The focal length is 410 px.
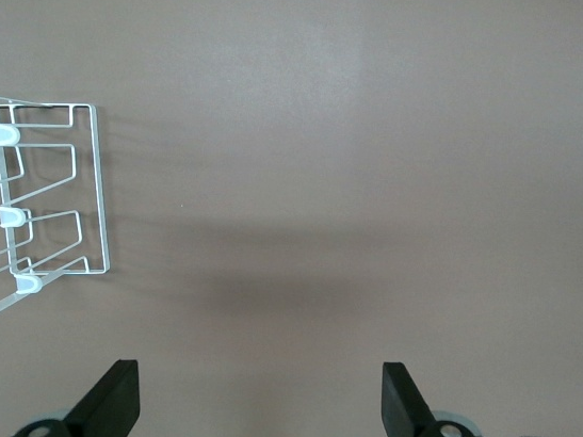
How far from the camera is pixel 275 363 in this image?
23.66 inches

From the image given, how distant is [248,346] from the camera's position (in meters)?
0.595

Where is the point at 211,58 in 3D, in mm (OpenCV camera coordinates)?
(-100, -201, 513)

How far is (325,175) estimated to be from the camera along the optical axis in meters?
0.545

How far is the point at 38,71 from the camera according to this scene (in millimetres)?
514

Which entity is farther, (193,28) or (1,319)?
(1,319)

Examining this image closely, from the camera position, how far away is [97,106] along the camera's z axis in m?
0.523

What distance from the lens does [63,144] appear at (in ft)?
1.744

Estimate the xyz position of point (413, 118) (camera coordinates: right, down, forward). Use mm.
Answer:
(157, -129, 531)

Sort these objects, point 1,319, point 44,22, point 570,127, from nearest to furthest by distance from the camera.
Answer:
point 44,22
point 570,127
point 1,319

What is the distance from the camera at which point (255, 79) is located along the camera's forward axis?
519 millimetres

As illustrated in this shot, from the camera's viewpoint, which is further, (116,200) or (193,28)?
(116,200)

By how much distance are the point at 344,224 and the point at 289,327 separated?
6.62 inches

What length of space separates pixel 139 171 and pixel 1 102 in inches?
7.55

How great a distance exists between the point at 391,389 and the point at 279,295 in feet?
1.464

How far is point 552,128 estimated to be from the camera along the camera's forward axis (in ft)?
1.756

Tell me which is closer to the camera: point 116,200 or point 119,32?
point 119,32

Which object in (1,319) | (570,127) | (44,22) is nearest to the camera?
(44,22)

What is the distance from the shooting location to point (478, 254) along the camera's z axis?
56.9 centimetres

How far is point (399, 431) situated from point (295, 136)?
17.37 inches

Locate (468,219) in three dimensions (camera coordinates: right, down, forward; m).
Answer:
(0.239, 0.001, 0.559)

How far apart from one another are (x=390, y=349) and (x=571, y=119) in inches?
15.43

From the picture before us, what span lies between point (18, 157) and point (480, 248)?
2.065ft
